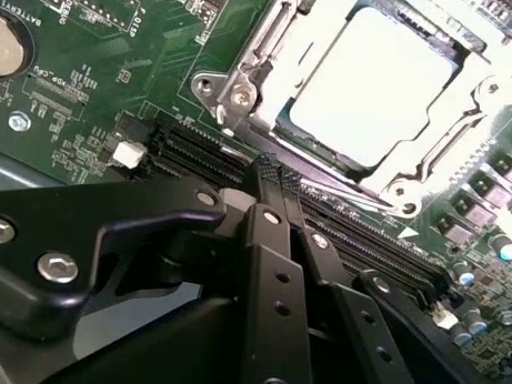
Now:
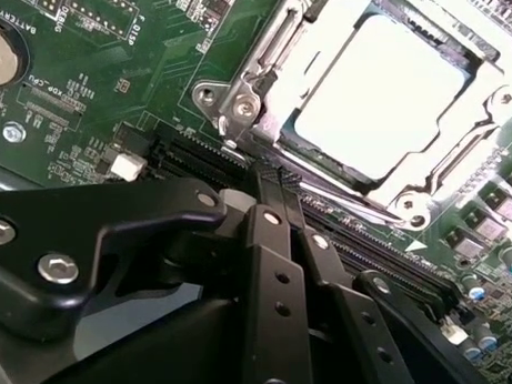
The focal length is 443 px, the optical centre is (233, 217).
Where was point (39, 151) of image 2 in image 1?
[43, 140]
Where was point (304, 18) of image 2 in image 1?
[298, 10]
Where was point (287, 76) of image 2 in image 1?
[281, 66]
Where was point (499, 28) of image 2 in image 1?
[485, 20]
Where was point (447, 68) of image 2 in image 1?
[435, 58]
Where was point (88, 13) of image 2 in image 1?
[91, 6]
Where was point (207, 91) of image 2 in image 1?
[205, 81]
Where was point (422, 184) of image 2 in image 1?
[413, 172]
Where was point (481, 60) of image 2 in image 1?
[468, 51]
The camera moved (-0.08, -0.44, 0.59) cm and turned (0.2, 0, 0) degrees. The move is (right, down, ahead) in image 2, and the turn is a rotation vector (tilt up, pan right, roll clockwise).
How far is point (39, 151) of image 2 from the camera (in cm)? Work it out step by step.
Same point in image 1: (43, 140)
Lens distortion: small
Corrected for the turn = (43, 140) rotated by (-0.2, 0, 0) degrees = (43, 142)
Disparity in y = 142 - 151 = -9 px, too small to triangulate
Depth by eye: about 15.9 cm
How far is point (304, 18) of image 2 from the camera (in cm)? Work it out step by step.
Same point in image 1: (298, 10)
Lens distortion: small
Corrected for the turn = (298, 10) rotated by (-0.2, 0, 0) degrees = (298, 12)
Disparity in x = 298 - 304 = -6 px, too small to triangulate
Depth by eye: about 12.9 cm
